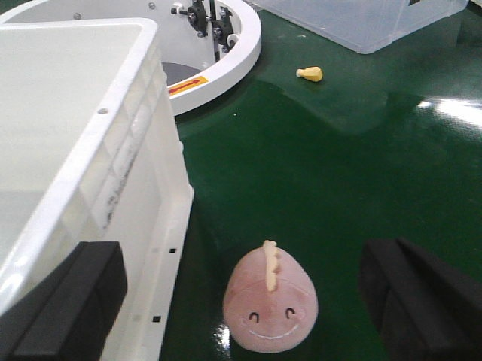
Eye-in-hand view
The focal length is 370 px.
How broad is the pink toy (inches)?
3.1 in
